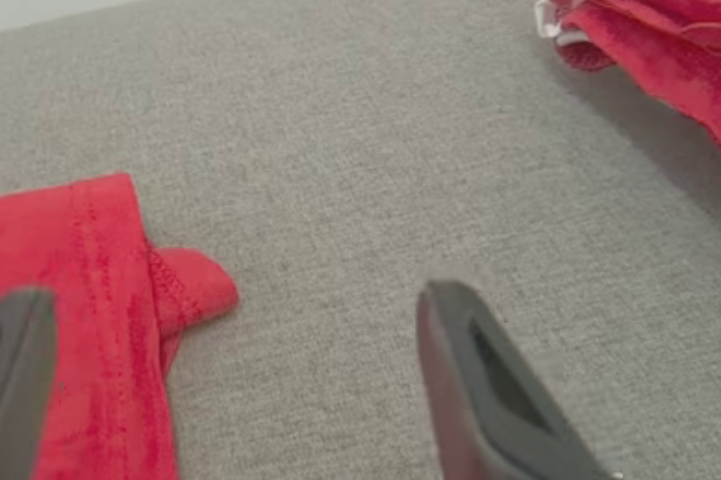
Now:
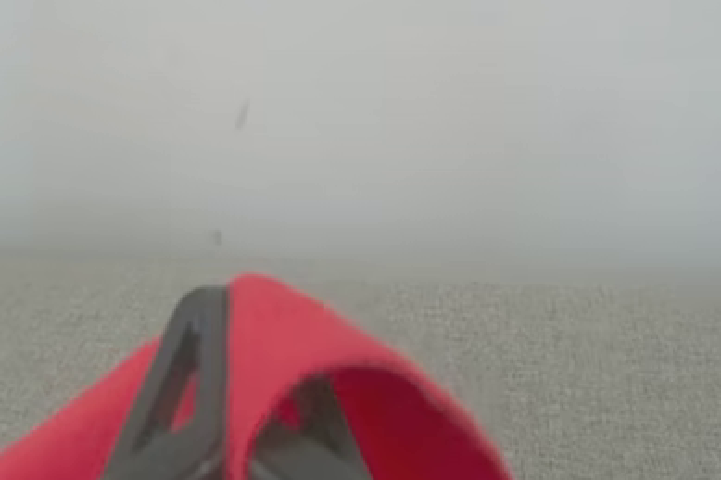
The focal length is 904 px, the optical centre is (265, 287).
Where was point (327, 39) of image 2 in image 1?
out of view
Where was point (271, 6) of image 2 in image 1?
out of view
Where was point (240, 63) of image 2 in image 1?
out of view
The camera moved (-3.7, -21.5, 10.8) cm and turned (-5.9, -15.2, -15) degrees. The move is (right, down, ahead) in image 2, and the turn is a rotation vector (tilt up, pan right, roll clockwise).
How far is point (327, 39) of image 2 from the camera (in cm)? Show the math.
Same point in image 1: out of view, so can't triangulate
Depth by eye: about 45.7 cm
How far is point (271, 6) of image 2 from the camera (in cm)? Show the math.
Same point in image 1: out of view, so can't triangulate
Depth by eye: about 45.2 cm
